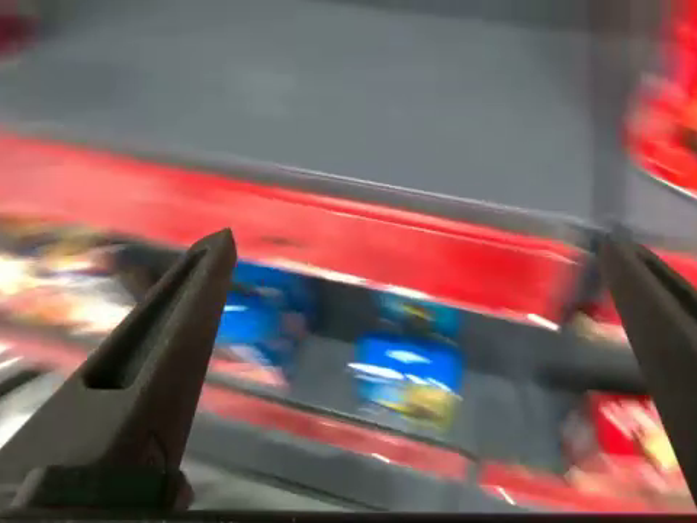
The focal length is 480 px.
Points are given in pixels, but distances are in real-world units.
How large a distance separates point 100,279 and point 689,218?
511 millimetres

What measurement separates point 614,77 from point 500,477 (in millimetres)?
439

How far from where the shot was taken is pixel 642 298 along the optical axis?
9.7cm

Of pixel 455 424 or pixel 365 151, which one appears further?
pixel 455 424

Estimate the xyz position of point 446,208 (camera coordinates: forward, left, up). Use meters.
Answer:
(0.191, -0.040, 0.022)

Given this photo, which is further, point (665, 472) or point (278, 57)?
point (665, 472)

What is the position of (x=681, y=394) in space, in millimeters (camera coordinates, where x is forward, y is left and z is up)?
(84, -63, -25)

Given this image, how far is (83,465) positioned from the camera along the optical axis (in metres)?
0.065

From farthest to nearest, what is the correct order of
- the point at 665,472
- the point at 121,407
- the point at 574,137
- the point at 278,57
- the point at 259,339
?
the point at 259,339, the point at 665,472, the point at 278,57, the point at 574,137, the point at 121,407

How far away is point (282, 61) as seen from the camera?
0.253m

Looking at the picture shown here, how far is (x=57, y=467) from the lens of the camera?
64mm

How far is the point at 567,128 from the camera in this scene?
20.6cm

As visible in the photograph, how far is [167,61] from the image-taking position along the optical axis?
26.2 centimetres

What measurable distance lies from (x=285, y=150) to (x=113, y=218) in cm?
9.9

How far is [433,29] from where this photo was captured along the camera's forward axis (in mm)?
256

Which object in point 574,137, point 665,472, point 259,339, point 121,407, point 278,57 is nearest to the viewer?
point 121,407

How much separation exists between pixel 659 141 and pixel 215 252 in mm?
172

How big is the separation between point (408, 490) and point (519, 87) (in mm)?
502

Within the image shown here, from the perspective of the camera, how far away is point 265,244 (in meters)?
0.226

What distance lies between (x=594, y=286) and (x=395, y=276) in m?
0.084

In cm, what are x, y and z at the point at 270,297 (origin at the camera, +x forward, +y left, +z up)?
(51.3, 8.1, -3.8)

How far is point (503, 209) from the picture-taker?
185 millimetres

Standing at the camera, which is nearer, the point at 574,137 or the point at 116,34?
the point at 574,137
